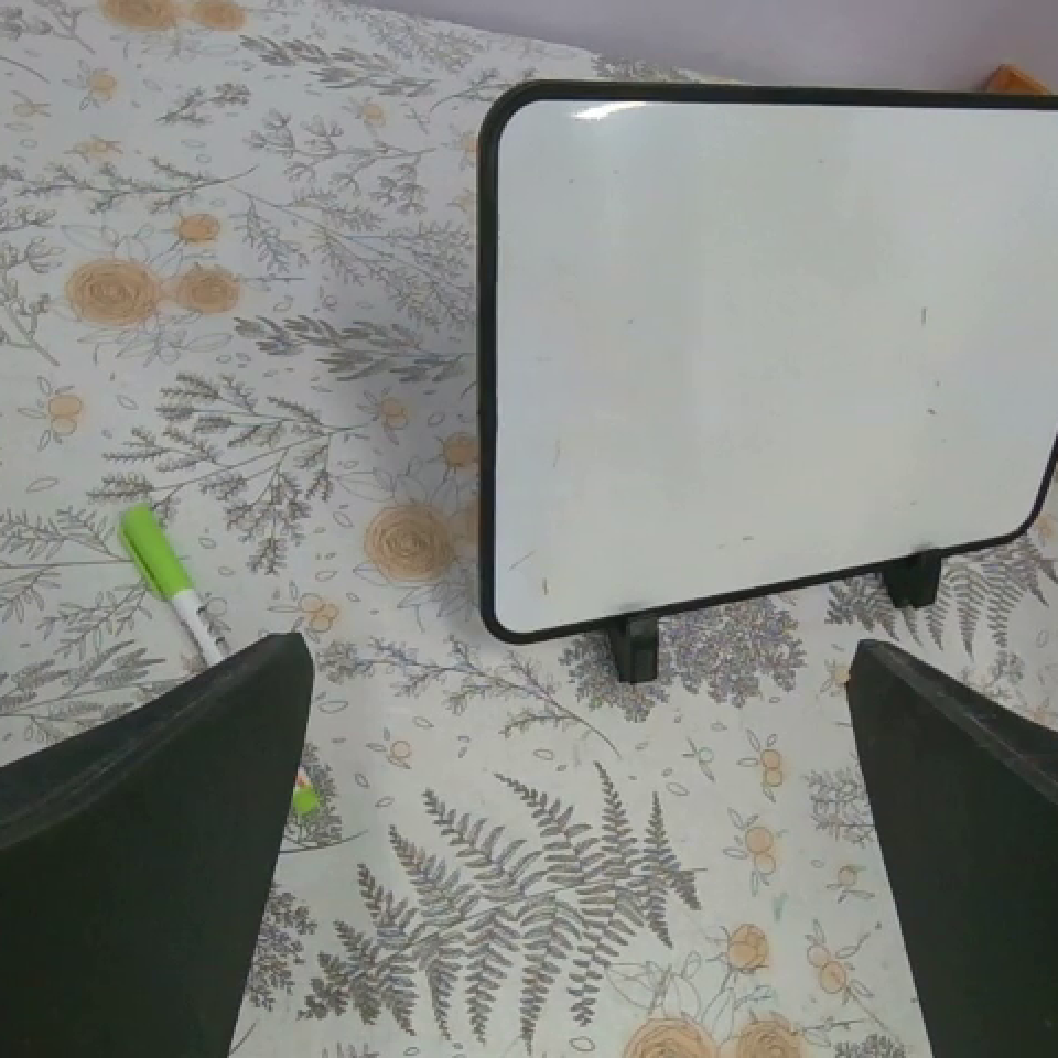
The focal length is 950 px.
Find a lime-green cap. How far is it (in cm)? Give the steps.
Position in the image: (142, 534)
Opposite edges: (128, 509), (174, 594)
Size in the image = sqrt((174 - 128)^2 + (594 - 509)^2) = 97 px
Actual size ≈ 4.0 cm
Distance from the camera = focal length * actual size / size in the image = 950 * 4.0 / 97 = 39.2 cm
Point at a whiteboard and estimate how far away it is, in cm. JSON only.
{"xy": [796, 274], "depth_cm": 35.5}
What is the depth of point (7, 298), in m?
0.416
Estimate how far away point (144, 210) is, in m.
0.459
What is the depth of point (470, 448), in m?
0.451
